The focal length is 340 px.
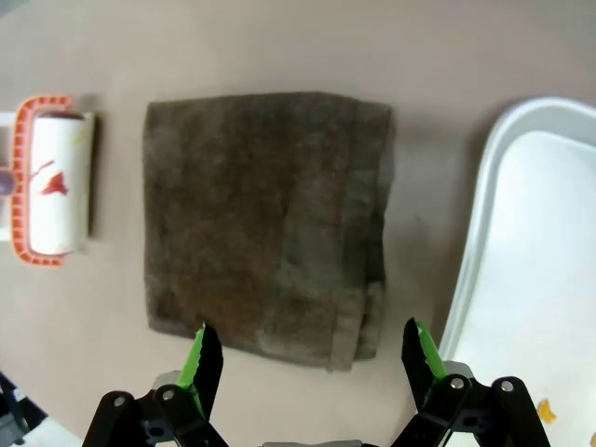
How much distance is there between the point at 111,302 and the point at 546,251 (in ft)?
1.09

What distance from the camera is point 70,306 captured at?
0.948 feet

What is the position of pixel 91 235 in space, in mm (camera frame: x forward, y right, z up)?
(260, -181, -4)

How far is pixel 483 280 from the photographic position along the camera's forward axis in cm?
17.6

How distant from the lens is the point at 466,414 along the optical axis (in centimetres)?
8.1

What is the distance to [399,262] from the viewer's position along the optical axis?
0.627 ft

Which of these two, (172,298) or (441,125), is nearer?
(441,125)

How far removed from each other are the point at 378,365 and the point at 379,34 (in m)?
0.20

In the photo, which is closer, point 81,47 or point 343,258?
point 343,258

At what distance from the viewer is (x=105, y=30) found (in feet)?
0.74

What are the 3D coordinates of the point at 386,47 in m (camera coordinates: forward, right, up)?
(0.173, 0.051, 0.106)

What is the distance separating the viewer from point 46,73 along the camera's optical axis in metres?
0.25

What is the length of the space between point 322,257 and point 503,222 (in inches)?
4.20

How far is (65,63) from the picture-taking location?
244 mm

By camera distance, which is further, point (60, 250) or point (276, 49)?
point (60, 250)

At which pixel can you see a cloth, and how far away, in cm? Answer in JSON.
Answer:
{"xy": [256, 219], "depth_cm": 19.9}

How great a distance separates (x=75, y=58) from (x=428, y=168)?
1.032ft

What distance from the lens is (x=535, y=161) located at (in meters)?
0.16
